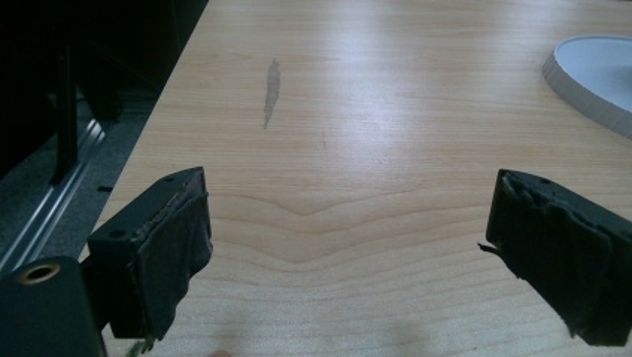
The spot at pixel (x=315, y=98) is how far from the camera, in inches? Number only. 8.9
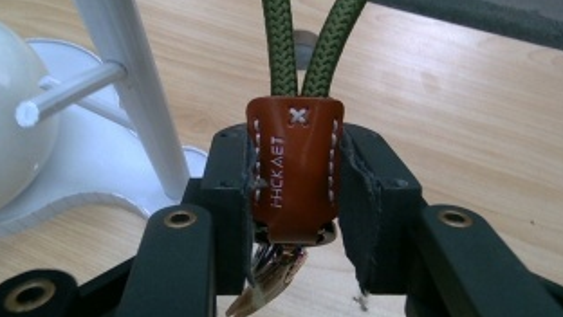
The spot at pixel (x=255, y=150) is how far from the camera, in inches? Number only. 3.6
